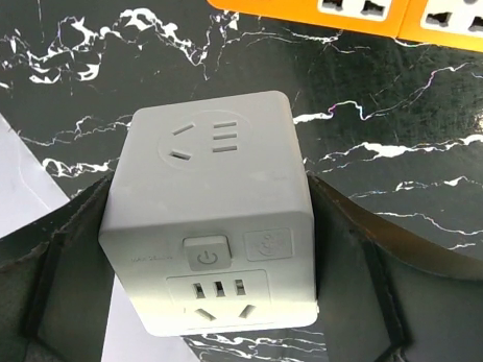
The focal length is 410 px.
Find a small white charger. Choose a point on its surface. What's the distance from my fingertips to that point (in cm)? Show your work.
Where the fingertips would meet: pixel (215, 187), depth ≈ 14.9 cm
Small white charger: pixel (208, 227), depth ≈ 10.6 cm
Ahead = object depth - fingertip depth = 10.6 - 14.9 = -4.3 cm
Right of the fingertips ≈ -0.1 cm
Down from the fingertips ≈ 0.5 cm
Distance = √(ahead² + right² + down²) = √((-4.3)² + (-0.1)² + 0.5²) = 4.3 cm
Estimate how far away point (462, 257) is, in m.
0.08
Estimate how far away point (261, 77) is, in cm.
28.1
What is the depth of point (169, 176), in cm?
11.8
